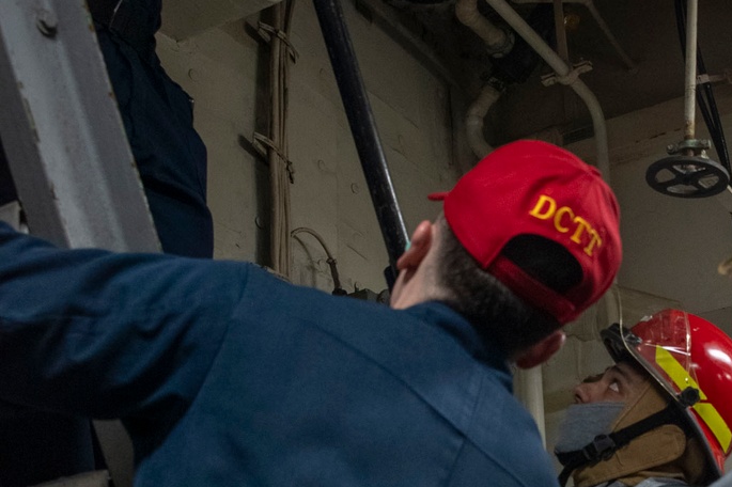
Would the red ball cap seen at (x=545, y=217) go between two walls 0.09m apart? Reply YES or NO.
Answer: NO
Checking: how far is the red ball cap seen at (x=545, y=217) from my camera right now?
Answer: 1.40m
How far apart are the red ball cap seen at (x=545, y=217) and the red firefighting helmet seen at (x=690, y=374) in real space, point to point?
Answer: 1.13m
